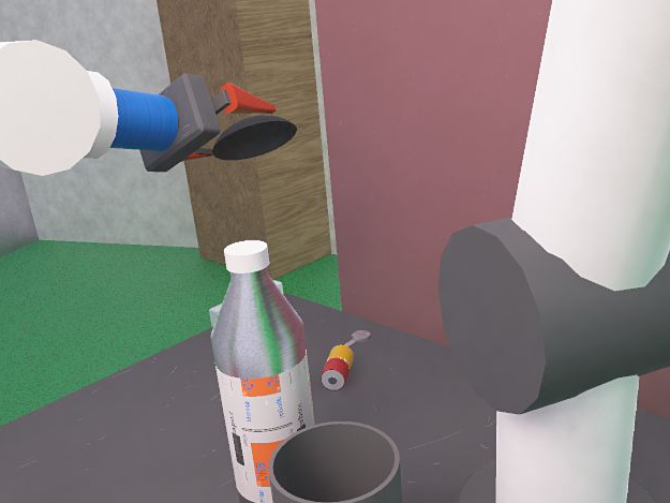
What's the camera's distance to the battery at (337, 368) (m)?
~0.661m

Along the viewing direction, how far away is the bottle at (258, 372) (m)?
~0.459m

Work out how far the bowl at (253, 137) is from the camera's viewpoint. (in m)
~0.744m

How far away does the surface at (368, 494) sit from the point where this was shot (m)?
~0.379m

